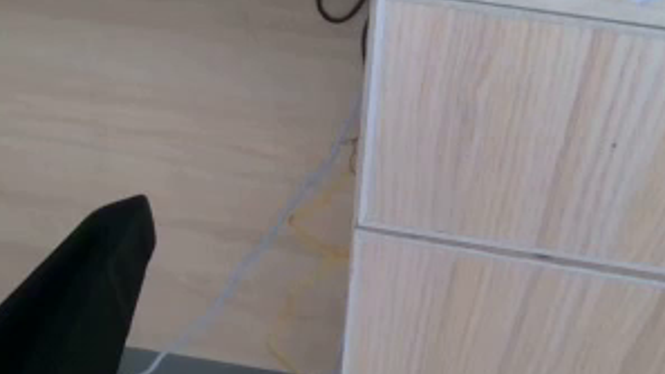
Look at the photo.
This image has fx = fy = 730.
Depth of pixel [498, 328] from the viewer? Estimated at 39.9 centimeters.
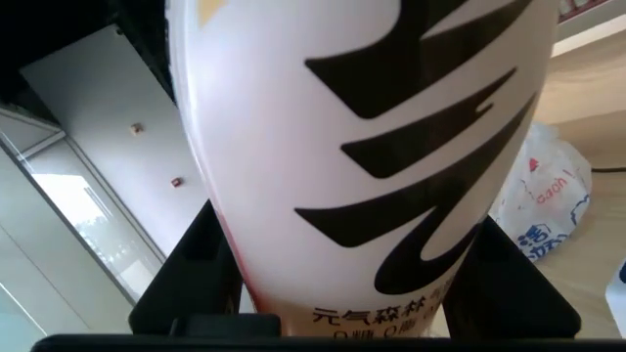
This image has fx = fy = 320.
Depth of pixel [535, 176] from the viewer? Estimated at 34.3 centimeters.
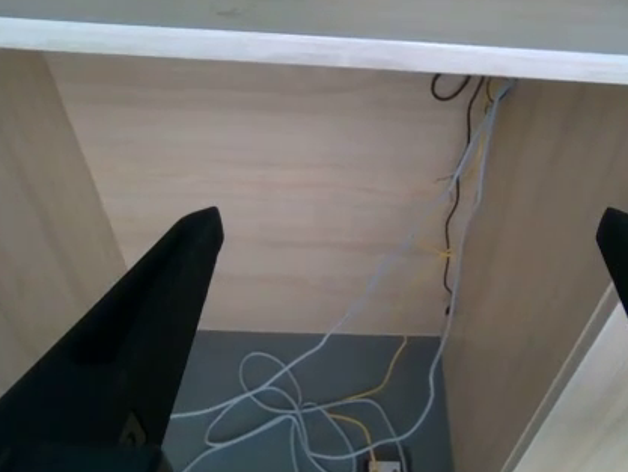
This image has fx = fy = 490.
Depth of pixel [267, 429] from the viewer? Estimated at 113.0 centimeters.
